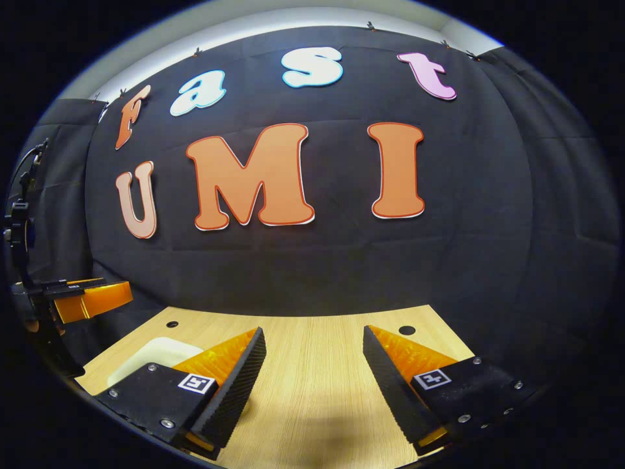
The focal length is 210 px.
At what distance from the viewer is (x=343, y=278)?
1.999 ft

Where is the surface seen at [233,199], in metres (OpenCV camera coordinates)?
(-0.217, -0.110, 0.538)

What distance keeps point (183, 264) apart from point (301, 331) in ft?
1.563

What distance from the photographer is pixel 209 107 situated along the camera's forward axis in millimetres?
462

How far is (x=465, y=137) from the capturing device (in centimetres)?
45.5

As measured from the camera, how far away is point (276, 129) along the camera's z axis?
1.576 feet

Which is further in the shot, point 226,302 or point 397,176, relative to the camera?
point 226,302

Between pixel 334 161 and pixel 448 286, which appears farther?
pixel 448 286

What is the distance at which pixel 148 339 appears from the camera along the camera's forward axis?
18.58 inches

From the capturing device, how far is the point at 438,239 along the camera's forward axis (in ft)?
1.836

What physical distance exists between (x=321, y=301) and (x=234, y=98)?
2.525 ft

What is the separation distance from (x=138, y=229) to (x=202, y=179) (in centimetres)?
37.5

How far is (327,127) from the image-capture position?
47.8cm

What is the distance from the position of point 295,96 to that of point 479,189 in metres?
0.643

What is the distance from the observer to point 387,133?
47.5cm

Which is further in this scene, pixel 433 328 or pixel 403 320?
pixel 403 320

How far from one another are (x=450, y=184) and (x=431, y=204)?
0.100 metres

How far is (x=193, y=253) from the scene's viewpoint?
1.971 feet

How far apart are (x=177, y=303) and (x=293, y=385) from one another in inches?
24.22

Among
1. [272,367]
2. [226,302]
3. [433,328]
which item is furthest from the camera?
[226,302]

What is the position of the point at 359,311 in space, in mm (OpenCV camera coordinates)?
(159, 291, 648)

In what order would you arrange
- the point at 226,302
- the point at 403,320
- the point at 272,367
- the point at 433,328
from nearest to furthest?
the point at 272,367
the point at 433,328
the point at 403,320
the point at 226,302

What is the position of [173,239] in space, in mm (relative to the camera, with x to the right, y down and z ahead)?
(-465, 15, 587)
